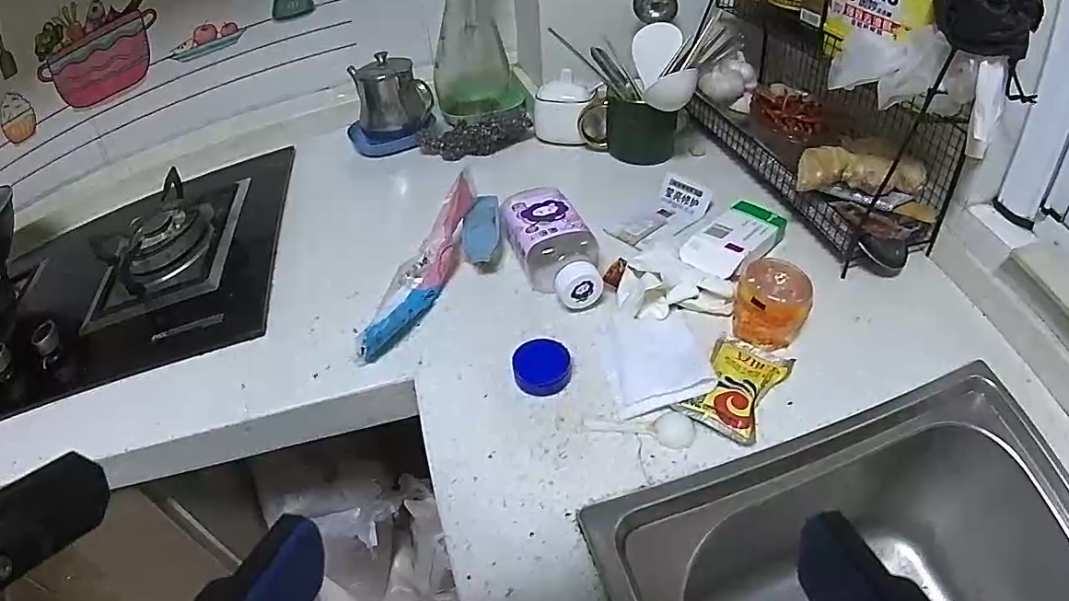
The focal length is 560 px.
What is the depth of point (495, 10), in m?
0.68
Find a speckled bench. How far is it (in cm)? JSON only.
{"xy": [522, 508], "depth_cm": 33.3}
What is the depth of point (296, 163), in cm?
67.1
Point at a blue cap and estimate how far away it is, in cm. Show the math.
Position in the image: (542, 365)
Endpoints: (511, 367), (572, 367)
Span in pixels = 572 - 511 = 61 px
True span ≈ 4.3 cm
Depth = focal length × true span / span in pixels = 560 × 4.3 / 61 = 39.5 cm
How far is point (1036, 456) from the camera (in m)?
0.33
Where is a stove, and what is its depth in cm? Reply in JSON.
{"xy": [126, 287], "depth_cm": 44.6}
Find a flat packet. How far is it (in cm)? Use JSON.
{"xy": [416, 283], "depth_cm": 44.7}
